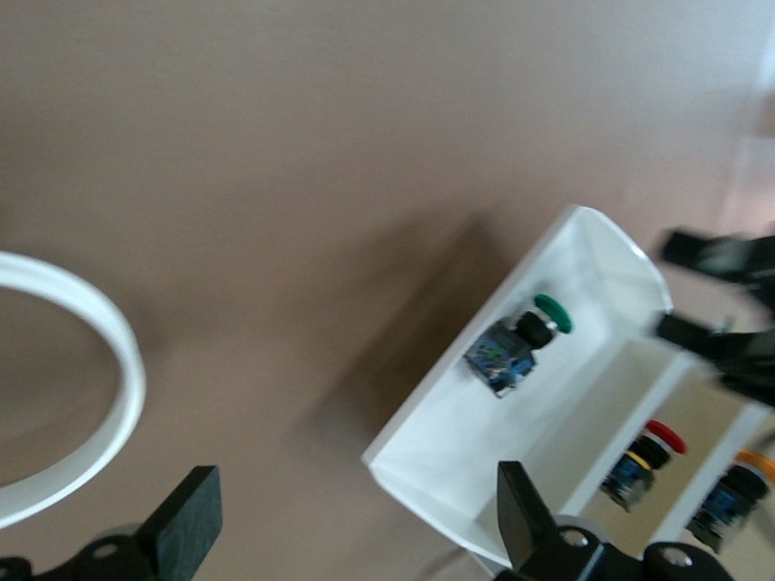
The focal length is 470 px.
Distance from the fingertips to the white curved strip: 0.194 metres.
